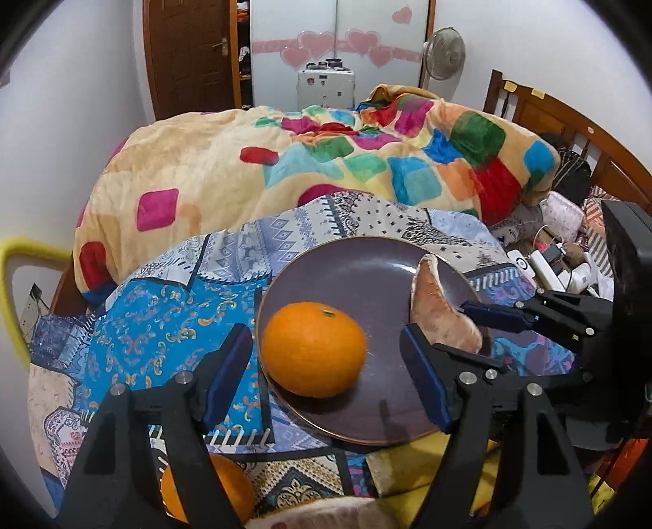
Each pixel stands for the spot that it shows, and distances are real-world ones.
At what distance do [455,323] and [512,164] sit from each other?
19.80 inches

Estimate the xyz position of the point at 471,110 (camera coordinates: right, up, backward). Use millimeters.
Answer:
(403, 425, -517)

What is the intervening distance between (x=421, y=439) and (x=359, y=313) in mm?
117

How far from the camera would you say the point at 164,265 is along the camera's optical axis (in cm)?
30.4

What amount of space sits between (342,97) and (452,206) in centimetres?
126.7

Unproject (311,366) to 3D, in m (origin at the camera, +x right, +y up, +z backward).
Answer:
(-0.008, -0.056, -0.126)

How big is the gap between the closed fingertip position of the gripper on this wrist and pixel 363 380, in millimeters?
71

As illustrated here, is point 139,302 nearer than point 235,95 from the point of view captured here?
Yes

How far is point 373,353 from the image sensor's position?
0.608 feet

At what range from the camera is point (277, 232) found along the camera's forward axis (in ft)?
1.16

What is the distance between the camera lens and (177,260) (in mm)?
308

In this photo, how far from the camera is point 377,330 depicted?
199 millimetres

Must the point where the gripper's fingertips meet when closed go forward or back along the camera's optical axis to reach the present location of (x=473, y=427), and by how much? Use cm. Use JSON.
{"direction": "back", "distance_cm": 8.2}

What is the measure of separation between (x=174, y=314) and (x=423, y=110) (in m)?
0.81

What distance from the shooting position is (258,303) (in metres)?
0.22

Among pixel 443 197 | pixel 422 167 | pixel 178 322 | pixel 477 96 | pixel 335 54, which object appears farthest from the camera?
pixel 335 54

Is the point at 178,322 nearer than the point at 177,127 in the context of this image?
Yes

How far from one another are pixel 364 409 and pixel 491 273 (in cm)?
20.5

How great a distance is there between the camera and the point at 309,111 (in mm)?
830

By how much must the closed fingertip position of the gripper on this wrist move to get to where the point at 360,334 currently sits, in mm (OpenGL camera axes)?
(21, -10, -19)

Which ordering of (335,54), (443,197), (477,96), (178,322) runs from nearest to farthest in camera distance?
1. (178,322)
2. (443,197)
3. (477,96)
4. (335,54)

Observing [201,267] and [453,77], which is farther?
[453,77]

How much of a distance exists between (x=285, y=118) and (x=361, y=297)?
0.74 m

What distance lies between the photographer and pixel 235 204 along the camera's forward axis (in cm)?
38.6

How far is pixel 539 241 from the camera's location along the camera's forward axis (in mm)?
578

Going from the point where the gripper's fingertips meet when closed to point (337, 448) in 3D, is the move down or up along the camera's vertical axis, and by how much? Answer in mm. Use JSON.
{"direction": "down", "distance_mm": 93}

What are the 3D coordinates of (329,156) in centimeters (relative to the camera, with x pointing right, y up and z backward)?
(0.5, 23.1, -51.2)
